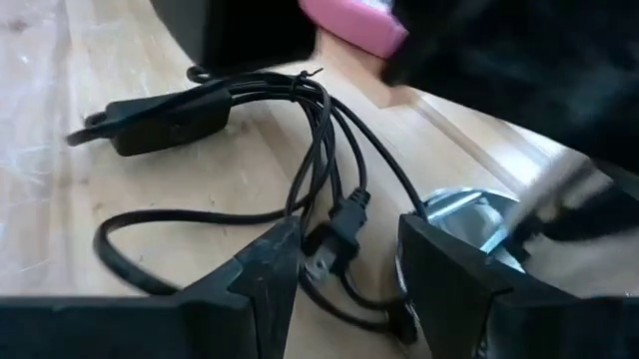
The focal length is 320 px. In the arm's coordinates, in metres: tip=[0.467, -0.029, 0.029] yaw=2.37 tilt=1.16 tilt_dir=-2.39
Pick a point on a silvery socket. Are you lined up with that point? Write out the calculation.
Silvery socket: pixel (469, 224)
Going straight down, the gripper lands at: (339, 274)
Offset right in the picture ~ 0.065 m
Offset up in the picture ~ 0.031 m
Picture right, in the arm's axes = (cos(yaw), sin(yaw)) = (cos(2.37), sin(2.37)) = (-0.717, 0.697)
Picture up, in the arm's axes = (-sin(yaw), cos(yaw)) = (-0.697, -0.717)
Move = offset right * picture right + offset up * picture up = 0.065 * (-0.717, 0.697) + 0.031 * (-0.697, -0.717) = (-0.068, 0.023) m
Target = tip + move = (0.467, -0.029) + (-0.068, 0.023) = (0.399, -0.006) m
Length of the move = sqrt((-0.068)**2 + 0.023**2) = 0.072 m
Lined up (within 0.02 m)? 0.072 >= 0.02, so no
